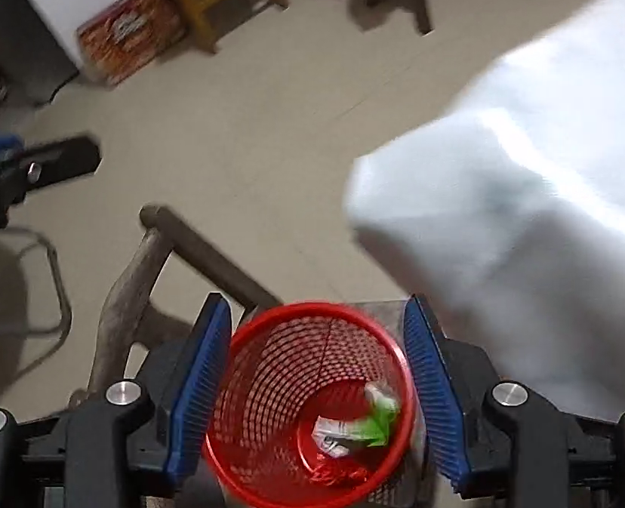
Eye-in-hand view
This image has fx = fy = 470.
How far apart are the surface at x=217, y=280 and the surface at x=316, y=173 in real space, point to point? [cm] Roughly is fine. Just about 63 cm.
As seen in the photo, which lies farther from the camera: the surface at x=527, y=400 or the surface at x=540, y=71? The surface at x=540, y=71 sits farther back.
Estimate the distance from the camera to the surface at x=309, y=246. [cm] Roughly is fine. It's about 105 cm away.
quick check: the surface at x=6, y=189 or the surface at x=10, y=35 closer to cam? It's the surface at x=6, y=189.
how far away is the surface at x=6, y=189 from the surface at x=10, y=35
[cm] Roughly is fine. ~224 cm
